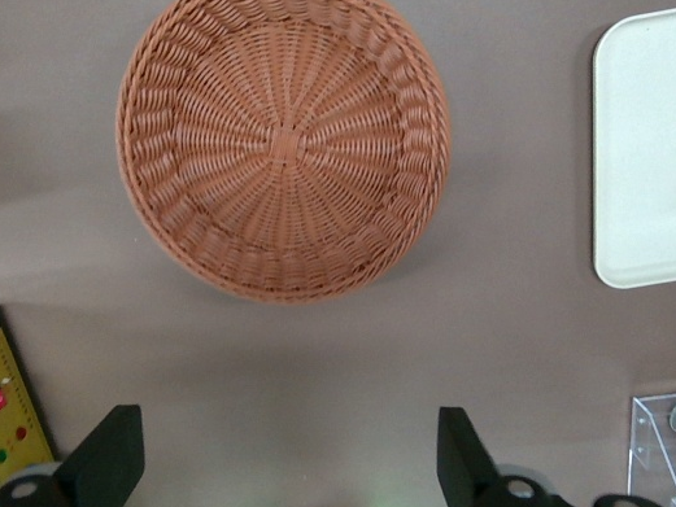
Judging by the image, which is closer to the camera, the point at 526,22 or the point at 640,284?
the point at 526,22

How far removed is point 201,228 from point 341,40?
221mm

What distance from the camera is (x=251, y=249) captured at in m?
0.51

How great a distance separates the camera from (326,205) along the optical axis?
49.7cm

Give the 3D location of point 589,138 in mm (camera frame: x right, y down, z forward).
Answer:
(245, -112, 490)

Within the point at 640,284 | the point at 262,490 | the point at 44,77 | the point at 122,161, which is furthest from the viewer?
the point at 262,490

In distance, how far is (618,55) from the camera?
1.522 feet

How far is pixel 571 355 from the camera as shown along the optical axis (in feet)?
1.87

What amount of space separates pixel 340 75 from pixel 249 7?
9.6 centimetres

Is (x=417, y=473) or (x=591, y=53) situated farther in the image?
(x=417, y=473)

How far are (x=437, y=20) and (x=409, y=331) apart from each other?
0.32 meters

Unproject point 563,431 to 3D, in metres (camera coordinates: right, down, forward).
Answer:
(0.271, 0.214, 0.605)

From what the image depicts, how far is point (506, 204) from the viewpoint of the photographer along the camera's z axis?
512mm

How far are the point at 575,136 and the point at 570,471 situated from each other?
41.1cm

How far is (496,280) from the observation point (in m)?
0.54

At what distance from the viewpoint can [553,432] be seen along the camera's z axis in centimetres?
60.5

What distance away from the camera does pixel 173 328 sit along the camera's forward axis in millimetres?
559

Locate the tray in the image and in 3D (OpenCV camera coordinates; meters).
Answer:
[672, 144], at (0.326, -0.106, 0.491)
